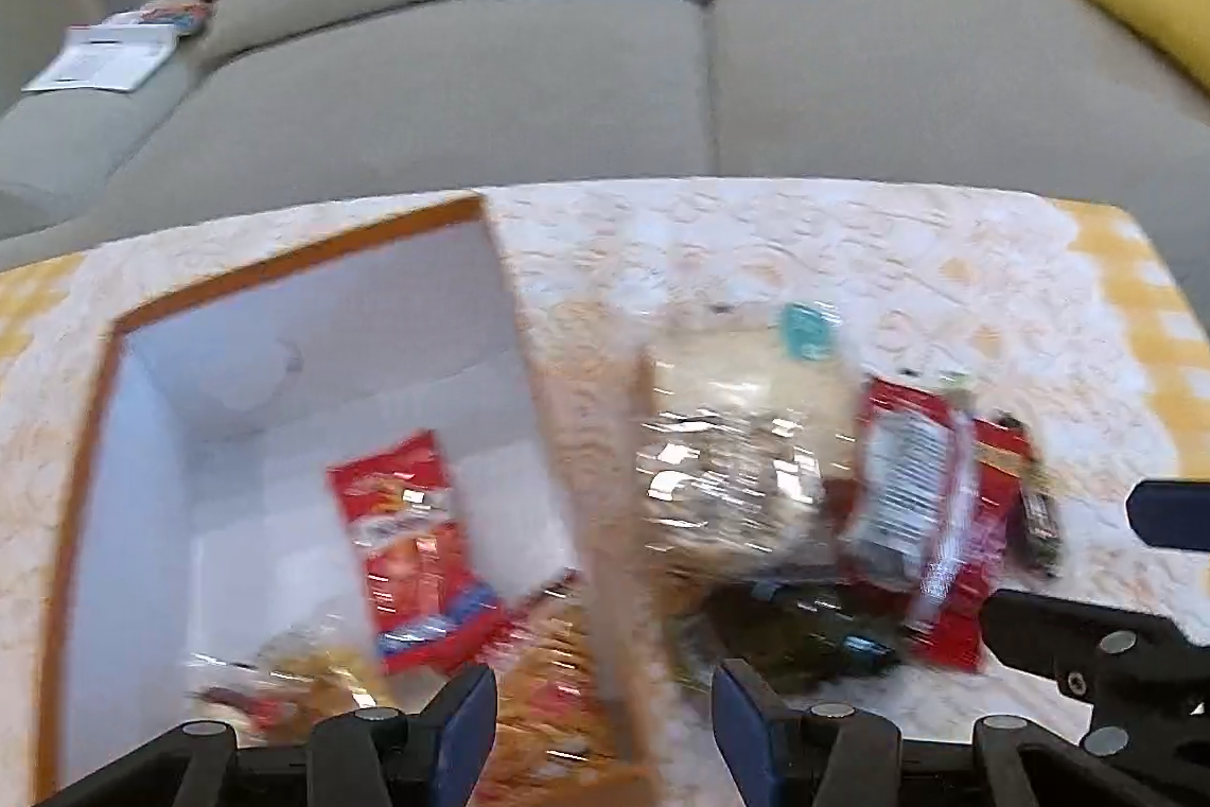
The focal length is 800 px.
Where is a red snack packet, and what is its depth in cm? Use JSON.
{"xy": [408, 547], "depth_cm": 37.1}
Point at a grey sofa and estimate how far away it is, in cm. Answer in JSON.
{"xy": [704, 59], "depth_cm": 70.8}
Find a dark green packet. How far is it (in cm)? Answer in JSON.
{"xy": [790, 631], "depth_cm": 31.3}
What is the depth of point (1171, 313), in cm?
43.3
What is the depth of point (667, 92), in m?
0.664
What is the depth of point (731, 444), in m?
0.343
